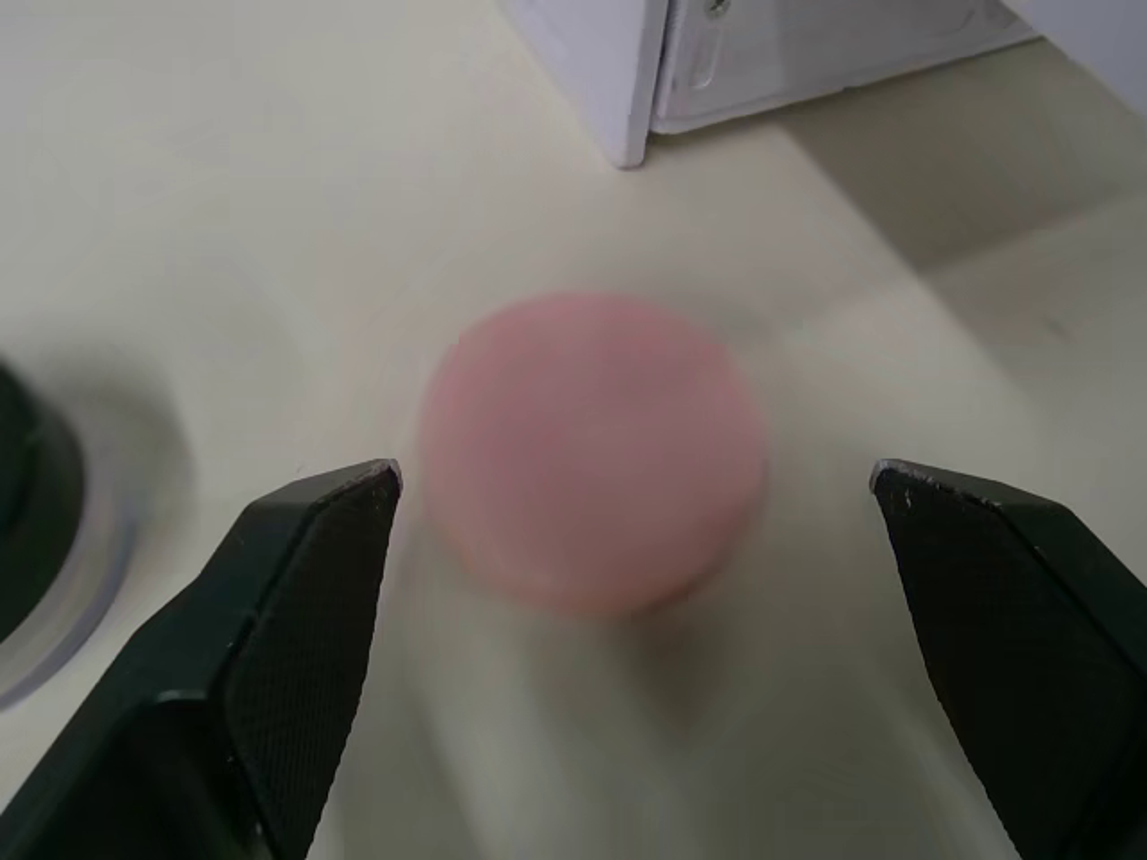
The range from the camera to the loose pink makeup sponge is eleven centimetres.
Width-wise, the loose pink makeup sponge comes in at five centimetres.
